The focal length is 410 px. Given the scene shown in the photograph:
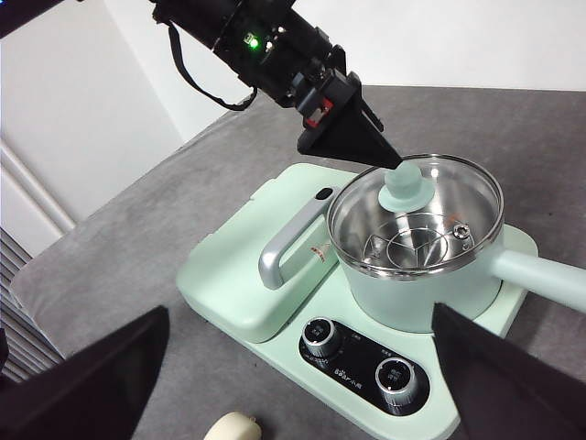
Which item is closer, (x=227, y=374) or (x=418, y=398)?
(x=418, y=398)

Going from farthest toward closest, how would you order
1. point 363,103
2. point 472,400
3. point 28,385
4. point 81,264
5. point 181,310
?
point 81,264 → point 181,310 → point 363,103 → point 472,400 → point 28,385

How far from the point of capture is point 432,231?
15.01 inches

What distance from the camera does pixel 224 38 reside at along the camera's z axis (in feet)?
0.975

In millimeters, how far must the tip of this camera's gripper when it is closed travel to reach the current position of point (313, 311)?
333

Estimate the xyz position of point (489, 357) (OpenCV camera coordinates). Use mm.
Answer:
(41, 30, 91)

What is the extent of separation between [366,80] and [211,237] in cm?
58.2

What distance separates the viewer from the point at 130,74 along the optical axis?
1.459m

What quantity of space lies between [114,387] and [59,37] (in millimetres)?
1499

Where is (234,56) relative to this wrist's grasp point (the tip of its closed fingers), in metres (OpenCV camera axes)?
(-0.049, -0.149, 0.182)

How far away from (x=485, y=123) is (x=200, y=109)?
1.020 m

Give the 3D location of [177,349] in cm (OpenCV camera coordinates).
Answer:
(-16.1, 17.1, 54.1)

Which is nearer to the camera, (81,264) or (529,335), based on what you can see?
(529,335)

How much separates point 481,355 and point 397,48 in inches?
33.26

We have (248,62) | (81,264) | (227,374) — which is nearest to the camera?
(248,62)

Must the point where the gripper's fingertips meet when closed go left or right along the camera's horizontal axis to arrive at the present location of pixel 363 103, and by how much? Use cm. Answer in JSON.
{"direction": "right", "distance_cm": 4.9}

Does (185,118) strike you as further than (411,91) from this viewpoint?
Yes

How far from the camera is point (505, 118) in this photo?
68.0cm

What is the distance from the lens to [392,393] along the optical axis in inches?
13.38

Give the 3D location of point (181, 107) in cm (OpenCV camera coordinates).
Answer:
(-43.1, -40.3, 150.5)

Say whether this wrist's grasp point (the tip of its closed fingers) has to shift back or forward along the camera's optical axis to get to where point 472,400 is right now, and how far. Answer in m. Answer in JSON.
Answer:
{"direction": "back", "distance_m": 0.024}

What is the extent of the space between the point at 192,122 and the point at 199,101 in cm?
14.3

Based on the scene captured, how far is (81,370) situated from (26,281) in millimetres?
841

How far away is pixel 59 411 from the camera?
75 mm

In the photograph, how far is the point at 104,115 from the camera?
1.437m

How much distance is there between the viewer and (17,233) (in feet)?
4.367

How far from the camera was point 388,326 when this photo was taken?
40.5cm
